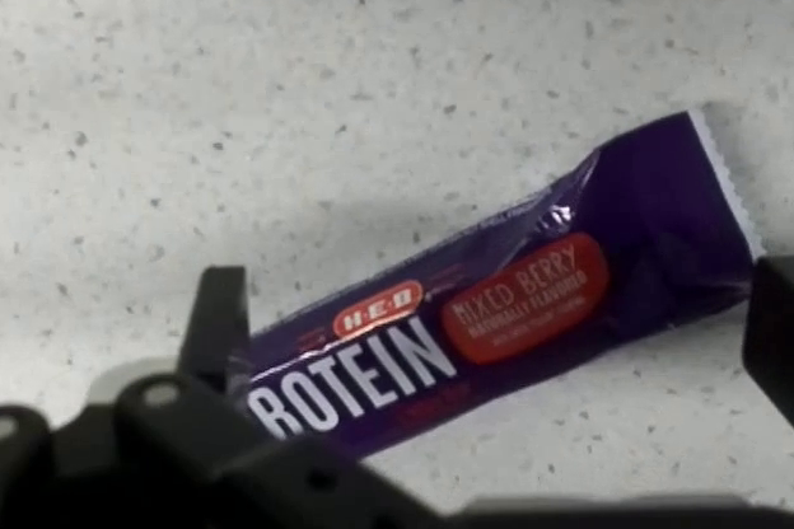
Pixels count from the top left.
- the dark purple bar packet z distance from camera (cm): 19
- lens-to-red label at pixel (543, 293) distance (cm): 19
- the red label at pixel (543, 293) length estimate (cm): 4
